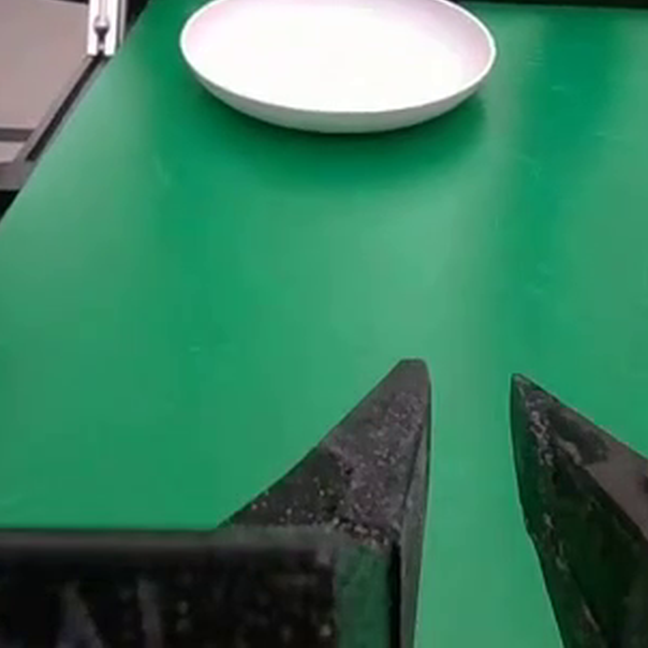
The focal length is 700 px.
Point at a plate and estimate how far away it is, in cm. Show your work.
Location: (337, 56)
Endpoints: (185, 55), (494, 55)
Span in pixels = 494 - 185 = 309 px
Physical span ~ 18.4 cm
Distance from the camera = focal length * physical span / span in pixels = 700 * 18.4 / 309 = 41.7 cm
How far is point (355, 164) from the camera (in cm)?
37.0
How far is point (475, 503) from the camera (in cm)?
23.1
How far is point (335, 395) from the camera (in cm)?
26.0
